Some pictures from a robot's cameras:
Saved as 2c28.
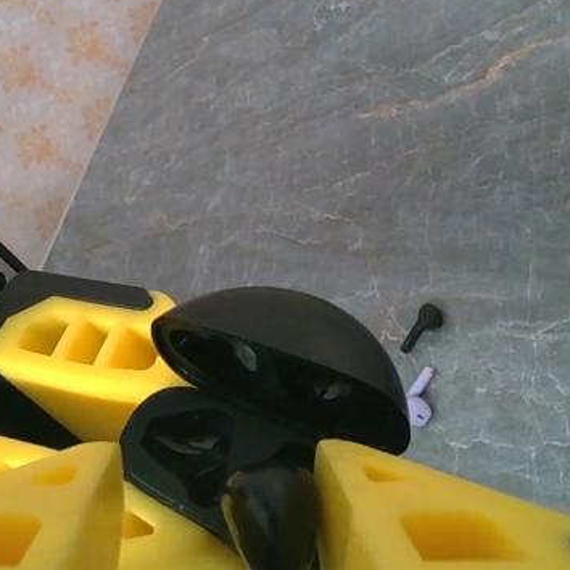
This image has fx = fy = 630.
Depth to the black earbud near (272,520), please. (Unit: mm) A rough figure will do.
83 mm
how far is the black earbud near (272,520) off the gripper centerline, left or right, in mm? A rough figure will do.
right 7 mm
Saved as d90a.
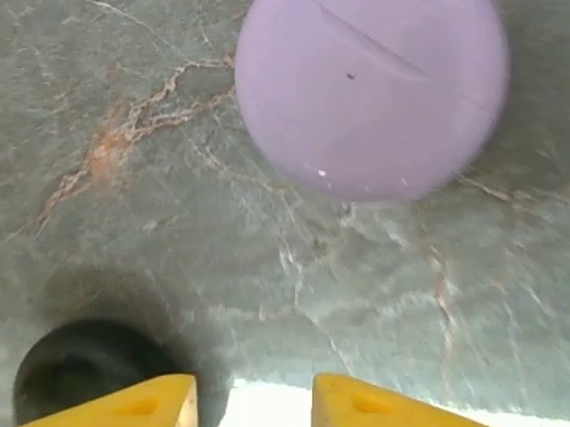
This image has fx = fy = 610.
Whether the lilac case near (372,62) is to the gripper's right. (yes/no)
yes
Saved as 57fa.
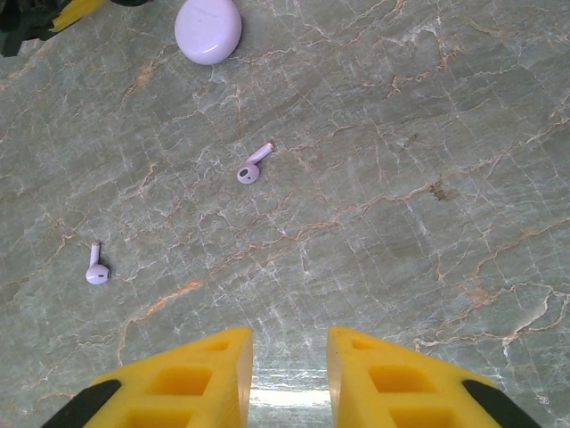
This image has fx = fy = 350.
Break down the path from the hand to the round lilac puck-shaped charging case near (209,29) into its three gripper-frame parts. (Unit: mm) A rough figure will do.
left 55 mm / up 81 mm / forward 198 mm
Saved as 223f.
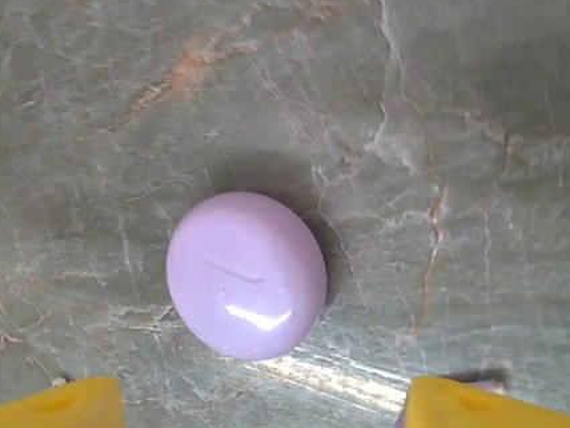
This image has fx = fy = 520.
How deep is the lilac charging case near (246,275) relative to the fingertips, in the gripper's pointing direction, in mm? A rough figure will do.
49 mm
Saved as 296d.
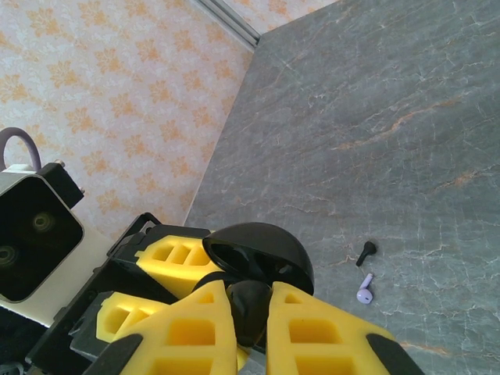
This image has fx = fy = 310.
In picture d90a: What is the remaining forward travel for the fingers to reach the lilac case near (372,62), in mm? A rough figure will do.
32 mm
